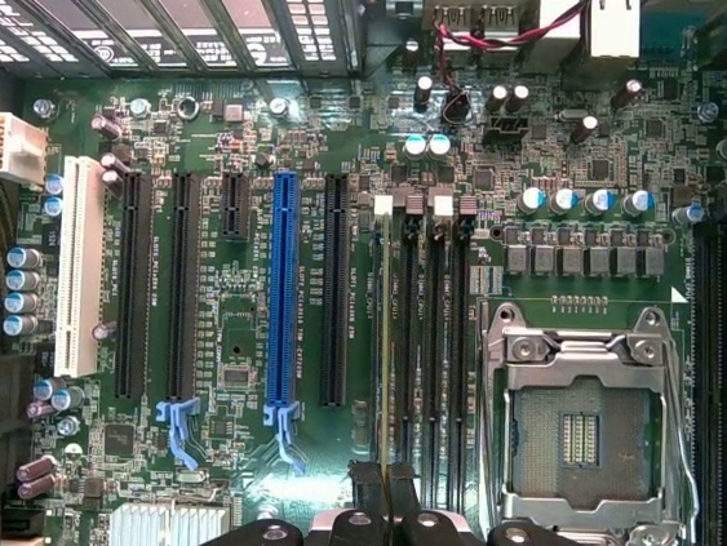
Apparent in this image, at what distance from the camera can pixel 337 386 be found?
0.20 meters

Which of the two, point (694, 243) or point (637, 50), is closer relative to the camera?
point (637, 50)

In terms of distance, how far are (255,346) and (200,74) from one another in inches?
4.54

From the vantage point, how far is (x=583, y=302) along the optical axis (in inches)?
7.92

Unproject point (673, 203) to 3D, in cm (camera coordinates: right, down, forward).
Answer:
(12.3, -2.8, 20.2)

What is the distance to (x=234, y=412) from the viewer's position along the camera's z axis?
0.670ft

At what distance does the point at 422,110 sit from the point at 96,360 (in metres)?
0.17

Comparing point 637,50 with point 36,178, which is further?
point 36,178

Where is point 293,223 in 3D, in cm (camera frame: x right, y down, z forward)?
(-2.8, -1.9, 20.2)

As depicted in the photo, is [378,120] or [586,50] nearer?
[586,50]

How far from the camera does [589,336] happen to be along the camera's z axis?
0.20 meters

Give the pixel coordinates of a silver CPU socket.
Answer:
(580, 421)

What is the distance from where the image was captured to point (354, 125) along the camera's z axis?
21.0cm

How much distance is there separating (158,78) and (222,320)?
0.350 ft

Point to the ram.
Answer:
(382, 355)

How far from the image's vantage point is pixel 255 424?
0.668 ft

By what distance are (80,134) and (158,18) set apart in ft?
0.23

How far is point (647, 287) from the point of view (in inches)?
7.90

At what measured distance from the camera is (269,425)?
0.628 ft
